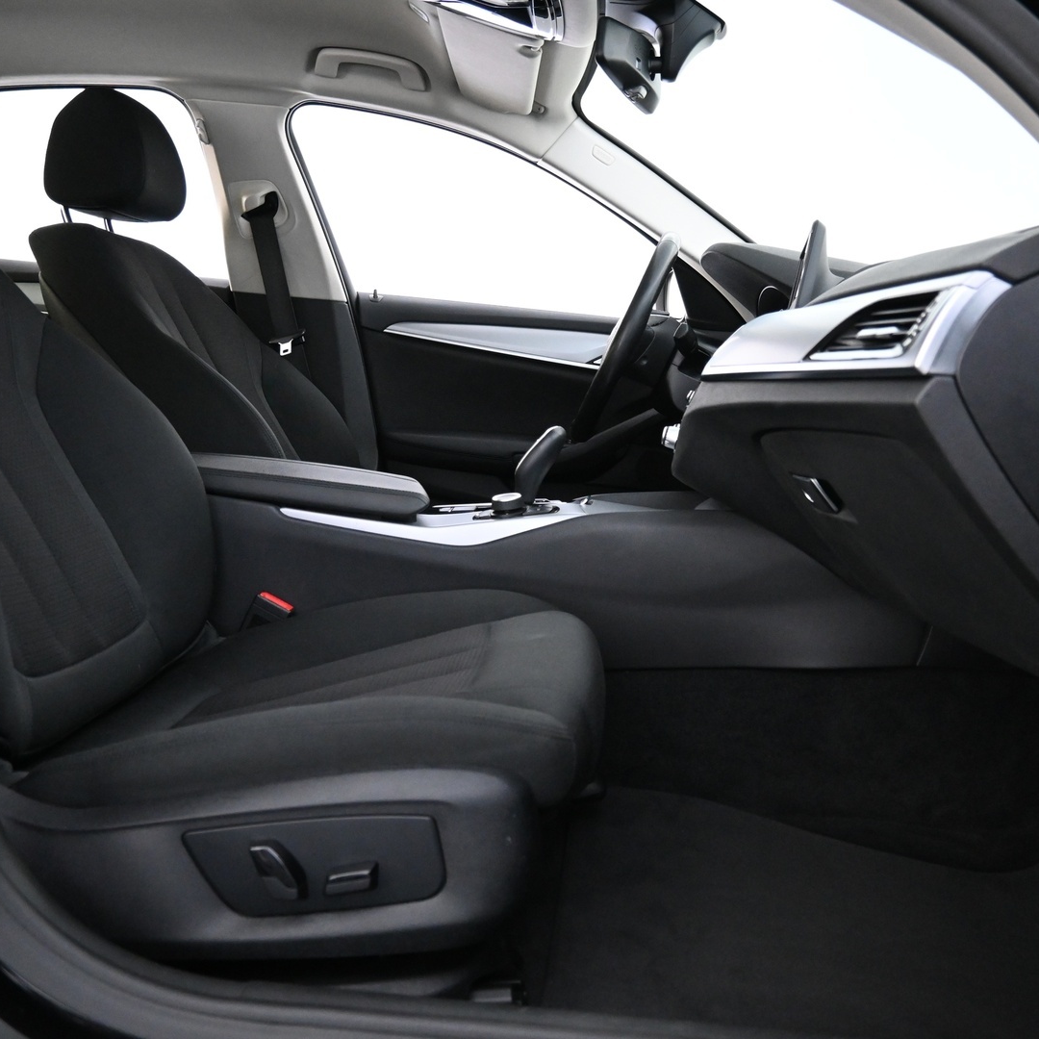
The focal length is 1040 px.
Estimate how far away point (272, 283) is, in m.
2.047
